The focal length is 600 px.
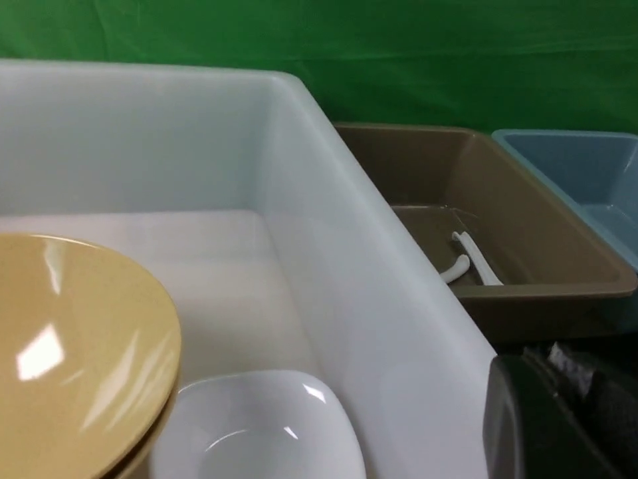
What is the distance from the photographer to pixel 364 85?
2.205 ft

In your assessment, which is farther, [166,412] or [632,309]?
[632,309]

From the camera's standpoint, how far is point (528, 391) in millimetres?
100

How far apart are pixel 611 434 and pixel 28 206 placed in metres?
0.631

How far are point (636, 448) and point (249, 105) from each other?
0.563 meters

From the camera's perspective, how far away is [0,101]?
0.561m

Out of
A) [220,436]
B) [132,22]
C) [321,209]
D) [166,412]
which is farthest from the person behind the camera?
[132,22]

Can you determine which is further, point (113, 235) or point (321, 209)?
point (113, 235)

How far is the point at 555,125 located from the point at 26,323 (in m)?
0.623

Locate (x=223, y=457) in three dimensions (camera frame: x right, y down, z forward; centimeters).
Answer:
(-6.1, 14.0, 38.5)

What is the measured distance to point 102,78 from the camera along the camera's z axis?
1.876 feet

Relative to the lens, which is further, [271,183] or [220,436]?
[271,183]

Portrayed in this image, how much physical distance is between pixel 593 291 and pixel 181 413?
1.059 feet

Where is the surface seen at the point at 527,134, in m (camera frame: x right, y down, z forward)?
(0.246, -0.125, 0.715)

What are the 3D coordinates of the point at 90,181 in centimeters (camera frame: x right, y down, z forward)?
(-23.5, -6.0, 61.9)

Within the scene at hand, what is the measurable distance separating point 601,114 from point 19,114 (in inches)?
25.82

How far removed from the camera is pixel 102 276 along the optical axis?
0.406 m

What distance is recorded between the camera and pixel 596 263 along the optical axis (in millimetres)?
525

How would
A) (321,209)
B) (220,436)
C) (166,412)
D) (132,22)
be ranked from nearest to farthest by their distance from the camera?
1. (166,412)
2. (220,436)
3. (321,209)
4. (132,22)

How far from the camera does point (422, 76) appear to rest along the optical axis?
0.677 metres

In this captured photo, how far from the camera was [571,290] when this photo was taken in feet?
1.545

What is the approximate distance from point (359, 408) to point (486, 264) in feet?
0.927

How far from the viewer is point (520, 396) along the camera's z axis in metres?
0.099
